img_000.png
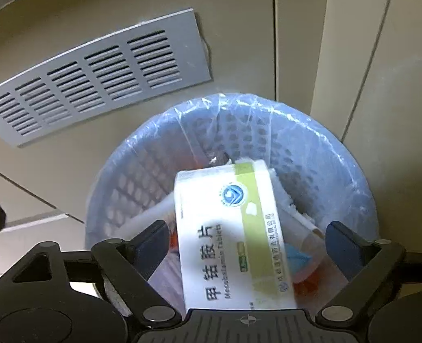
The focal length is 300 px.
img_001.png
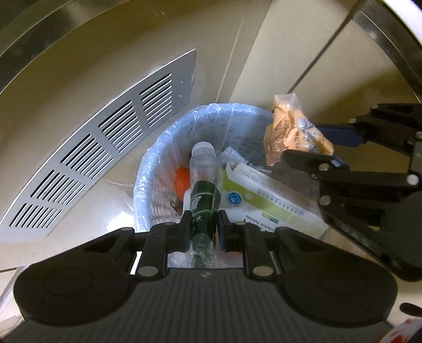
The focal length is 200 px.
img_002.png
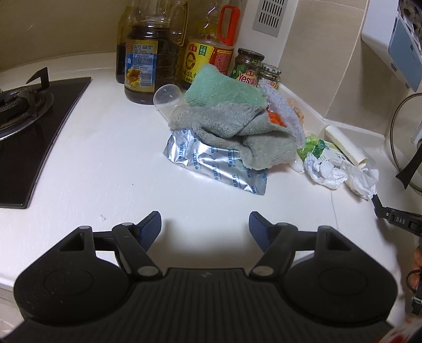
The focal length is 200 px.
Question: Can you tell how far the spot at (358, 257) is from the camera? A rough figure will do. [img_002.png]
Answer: approximately 2 inches

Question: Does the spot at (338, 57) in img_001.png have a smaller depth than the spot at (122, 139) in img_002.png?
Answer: yes

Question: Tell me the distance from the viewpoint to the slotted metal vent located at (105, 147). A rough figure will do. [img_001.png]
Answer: approximately 6 inches

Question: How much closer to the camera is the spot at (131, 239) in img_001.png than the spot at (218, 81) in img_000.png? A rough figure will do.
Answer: 7 inches

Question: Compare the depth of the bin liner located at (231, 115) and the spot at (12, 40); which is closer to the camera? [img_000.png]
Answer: the spot at (12, 40)

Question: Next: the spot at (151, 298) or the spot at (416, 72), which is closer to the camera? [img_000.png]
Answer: the spot at (151, 298)

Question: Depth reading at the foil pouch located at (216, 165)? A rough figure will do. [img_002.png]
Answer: approximately 10 inches

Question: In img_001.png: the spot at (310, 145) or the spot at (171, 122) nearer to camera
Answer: the spot at (310, 145)

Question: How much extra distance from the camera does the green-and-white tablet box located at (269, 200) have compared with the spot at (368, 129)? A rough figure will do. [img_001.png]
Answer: approximately 3 inches

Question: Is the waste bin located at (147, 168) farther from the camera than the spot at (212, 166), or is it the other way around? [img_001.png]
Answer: the waste bin located at (147, 168)

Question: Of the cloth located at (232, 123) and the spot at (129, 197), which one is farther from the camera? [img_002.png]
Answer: the cloth located at (232, 123)

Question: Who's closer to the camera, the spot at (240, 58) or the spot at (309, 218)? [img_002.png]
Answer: the spot at (309, 218)

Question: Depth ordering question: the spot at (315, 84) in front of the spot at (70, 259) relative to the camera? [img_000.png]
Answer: no

